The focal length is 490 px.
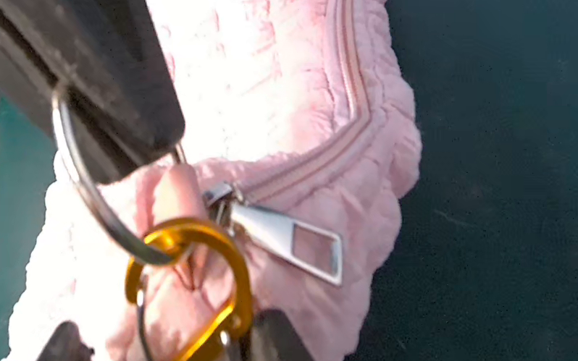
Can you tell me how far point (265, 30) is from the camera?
0.213 meters

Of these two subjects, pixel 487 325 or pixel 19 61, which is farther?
pixel 487 325

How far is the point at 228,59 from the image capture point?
0.707 ft

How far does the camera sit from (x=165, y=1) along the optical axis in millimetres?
248

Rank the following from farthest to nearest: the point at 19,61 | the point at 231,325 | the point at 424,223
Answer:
the point at 424,223 → the point at 231,325 → the point at 19,61

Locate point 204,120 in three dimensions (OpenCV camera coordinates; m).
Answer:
(-0.037, -0.025, 0.213)

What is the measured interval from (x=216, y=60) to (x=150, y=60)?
134 millimetres

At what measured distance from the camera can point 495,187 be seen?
0.244m

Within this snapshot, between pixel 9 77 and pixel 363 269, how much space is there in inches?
4.97

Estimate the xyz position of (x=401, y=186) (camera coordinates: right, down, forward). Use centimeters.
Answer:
(3.7, 0.0, 19.5)

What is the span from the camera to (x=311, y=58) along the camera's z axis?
199mm

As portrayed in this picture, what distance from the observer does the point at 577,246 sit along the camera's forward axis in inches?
9.05

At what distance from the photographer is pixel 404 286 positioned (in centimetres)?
23.7

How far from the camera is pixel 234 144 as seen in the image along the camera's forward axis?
0.657ft

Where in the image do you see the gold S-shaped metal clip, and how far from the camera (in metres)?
(186, 357), 0.100 metres

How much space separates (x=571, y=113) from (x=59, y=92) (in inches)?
9.18

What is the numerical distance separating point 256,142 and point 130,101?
115 millimetres

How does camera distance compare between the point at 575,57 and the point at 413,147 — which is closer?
the point at 413,147

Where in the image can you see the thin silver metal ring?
(85, 196)
